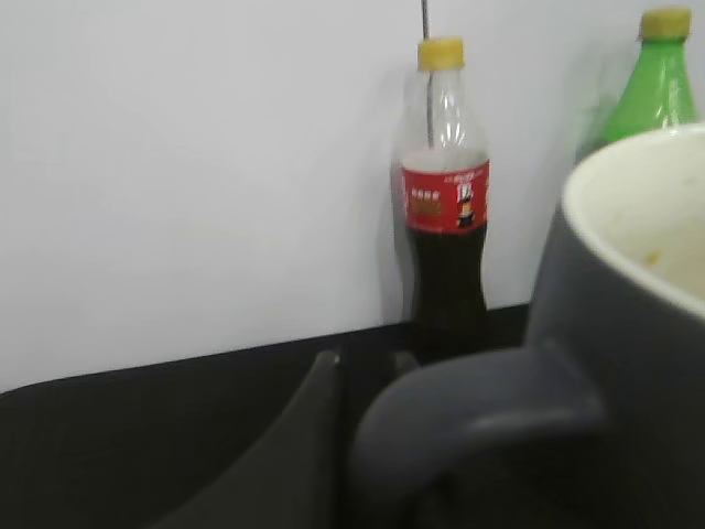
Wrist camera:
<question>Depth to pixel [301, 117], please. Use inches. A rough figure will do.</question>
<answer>15 inches</answer>
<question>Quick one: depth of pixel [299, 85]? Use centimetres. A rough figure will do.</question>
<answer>38 centimetres</answer>
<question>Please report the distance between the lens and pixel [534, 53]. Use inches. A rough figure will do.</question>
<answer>15 inches</answer>
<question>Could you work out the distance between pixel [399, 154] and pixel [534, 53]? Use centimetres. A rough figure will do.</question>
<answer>12 centimetres</answer>
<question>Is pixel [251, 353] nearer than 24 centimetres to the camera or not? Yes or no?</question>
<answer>no</answer>
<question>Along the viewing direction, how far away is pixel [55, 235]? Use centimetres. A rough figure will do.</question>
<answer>40 centimetres</answer>
